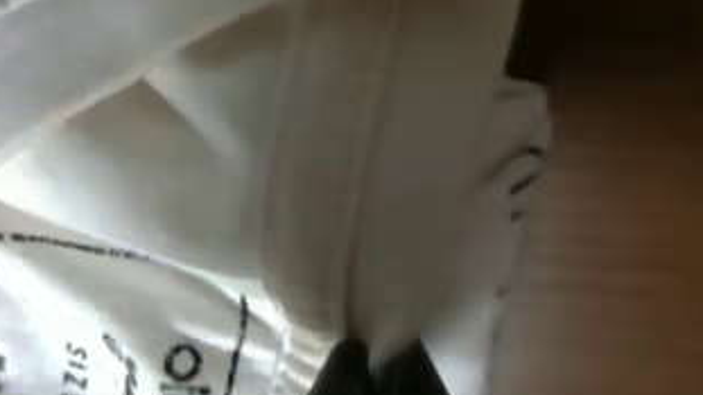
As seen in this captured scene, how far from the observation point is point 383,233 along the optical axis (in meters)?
0.119

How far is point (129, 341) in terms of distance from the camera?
13.9 cm

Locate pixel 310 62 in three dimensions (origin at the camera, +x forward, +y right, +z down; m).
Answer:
(0.115, -0.006, -0.022)

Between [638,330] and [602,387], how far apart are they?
0.015 m

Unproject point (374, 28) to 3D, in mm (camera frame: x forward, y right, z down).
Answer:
(112, 4, -26)

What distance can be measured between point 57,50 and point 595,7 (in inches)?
3.46

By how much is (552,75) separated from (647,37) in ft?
0.052

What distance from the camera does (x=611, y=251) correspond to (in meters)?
0.130

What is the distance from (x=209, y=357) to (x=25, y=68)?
6.0 cm

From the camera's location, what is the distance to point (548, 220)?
129 mm

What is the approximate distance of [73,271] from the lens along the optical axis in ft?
0.452

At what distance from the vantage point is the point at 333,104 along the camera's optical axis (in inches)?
4.55

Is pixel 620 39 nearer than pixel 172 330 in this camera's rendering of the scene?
Yes

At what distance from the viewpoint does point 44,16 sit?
0.120 meters

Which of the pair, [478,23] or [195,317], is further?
[195,317]

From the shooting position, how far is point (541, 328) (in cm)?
14.0

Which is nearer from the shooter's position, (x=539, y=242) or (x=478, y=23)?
(x=478, y=23)

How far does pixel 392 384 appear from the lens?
0.081 metres

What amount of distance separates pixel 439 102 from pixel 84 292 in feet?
0.243

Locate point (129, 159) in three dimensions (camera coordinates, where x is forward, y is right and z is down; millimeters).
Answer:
(126, -37, -7)

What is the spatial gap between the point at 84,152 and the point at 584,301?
93 mm
